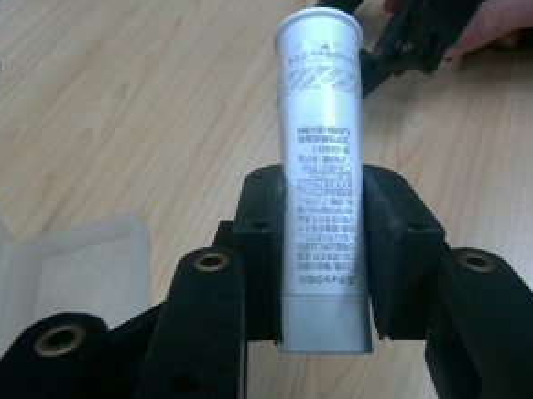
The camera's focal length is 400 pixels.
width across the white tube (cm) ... 1.9
